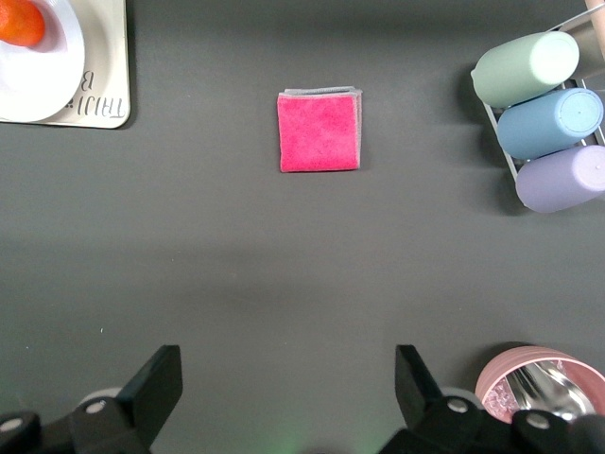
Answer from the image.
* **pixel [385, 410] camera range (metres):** 0.655
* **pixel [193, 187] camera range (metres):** 0.600
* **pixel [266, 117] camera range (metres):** 0.567
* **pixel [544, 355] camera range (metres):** 0.530
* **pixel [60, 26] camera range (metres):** 0.562
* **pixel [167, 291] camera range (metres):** 0.643
